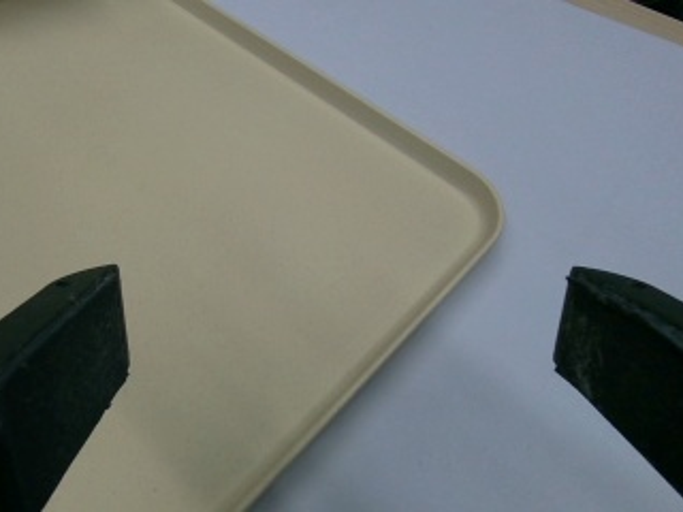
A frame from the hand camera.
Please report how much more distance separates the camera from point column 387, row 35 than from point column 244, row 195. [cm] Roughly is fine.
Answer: The gap is 10 cm.
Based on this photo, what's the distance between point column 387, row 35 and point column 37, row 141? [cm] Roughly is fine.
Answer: roughly 25 cm
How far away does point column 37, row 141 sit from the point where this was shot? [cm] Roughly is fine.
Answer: It's 25 cm away.
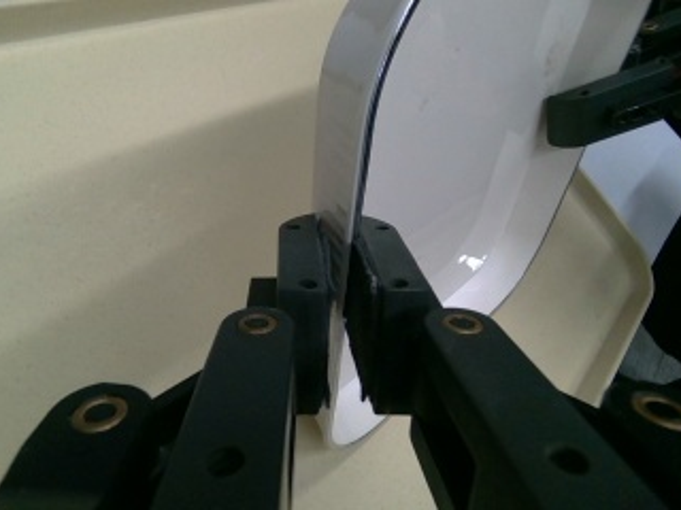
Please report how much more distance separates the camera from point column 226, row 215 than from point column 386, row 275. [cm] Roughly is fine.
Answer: The gap is 9 cm.
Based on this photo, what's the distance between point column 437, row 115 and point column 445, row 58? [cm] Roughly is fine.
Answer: roughly 2 cm
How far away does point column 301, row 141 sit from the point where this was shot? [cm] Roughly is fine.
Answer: It's 21 cm away.
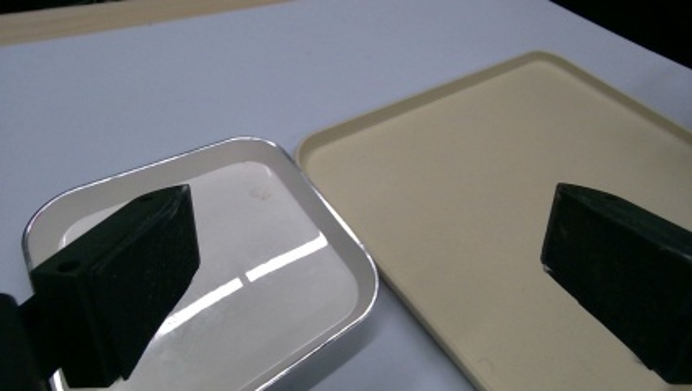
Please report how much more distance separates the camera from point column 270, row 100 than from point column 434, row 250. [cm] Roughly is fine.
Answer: The gap is 7 cm.
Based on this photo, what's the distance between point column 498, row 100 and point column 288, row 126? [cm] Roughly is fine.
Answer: roughly 22 cm
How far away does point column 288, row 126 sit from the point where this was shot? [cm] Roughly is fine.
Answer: It's 29 cm away.
